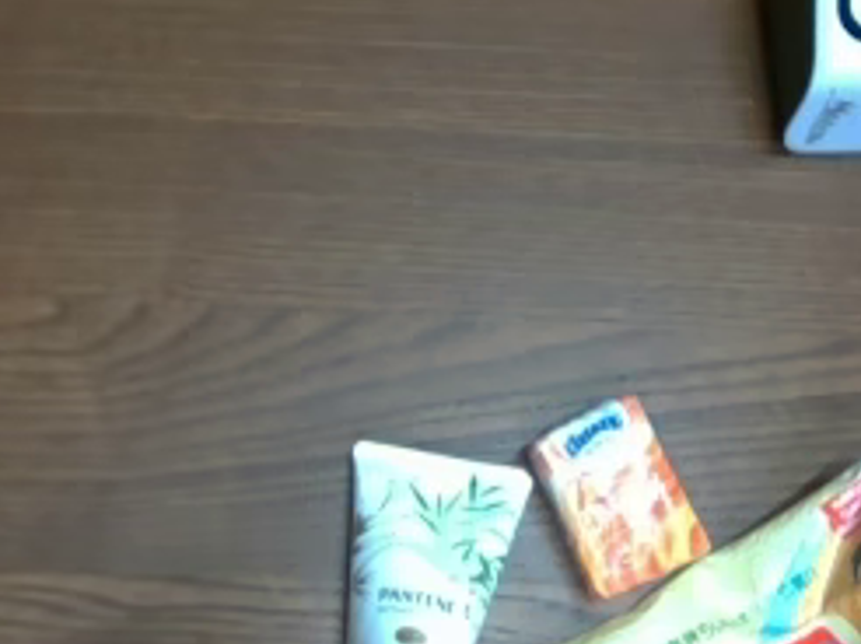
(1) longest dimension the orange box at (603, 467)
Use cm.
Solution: 7.6 cm
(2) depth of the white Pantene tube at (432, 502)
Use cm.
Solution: 48.1 cm
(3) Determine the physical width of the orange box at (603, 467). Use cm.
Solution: 5.2 cm
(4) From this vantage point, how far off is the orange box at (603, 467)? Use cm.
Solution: 48.3 cm
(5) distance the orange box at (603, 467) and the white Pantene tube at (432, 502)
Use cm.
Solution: 7.4 cm
